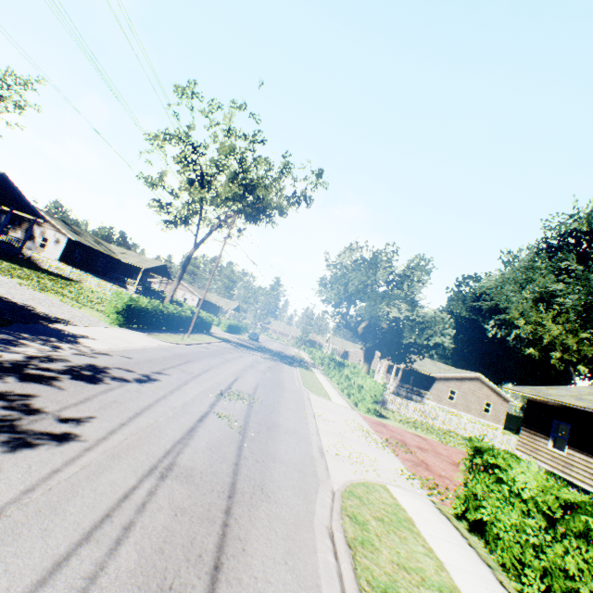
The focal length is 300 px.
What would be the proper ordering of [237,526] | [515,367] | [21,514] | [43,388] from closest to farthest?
[21,514], [237,526], [43,388], [515,367]

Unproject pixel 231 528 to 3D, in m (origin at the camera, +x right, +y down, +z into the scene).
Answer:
(-1.01, 3.60, 4.60)

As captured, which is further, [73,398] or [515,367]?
[515,367]

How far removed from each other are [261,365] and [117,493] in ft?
67.4

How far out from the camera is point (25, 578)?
292cm

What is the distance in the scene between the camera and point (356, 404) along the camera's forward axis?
67.4 feet

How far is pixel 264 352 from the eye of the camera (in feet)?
126

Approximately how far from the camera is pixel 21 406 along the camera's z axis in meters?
5.97

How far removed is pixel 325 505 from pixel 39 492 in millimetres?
4942

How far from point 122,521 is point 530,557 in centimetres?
728

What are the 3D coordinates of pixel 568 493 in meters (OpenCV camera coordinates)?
(5.06, 3.66, 5.51)

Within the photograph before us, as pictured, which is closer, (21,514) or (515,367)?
(21,514)

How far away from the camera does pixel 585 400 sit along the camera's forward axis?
15023 mm

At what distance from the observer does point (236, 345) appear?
35375mm

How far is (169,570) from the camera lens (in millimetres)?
3543

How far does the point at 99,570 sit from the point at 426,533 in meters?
6.18

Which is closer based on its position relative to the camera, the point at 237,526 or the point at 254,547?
the point at 254,547

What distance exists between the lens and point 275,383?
1864 centimetres

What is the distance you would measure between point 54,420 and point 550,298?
60921 mm

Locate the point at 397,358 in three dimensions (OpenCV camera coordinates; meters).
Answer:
(9.40, 5.71, 27.47)

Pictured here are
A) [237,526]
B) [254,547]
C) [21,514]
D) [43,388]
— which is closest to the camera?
[21,514]

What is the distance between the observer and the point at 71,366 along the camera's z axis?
912 centimetres

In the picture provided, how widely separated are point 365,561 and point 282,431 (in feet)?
17.7
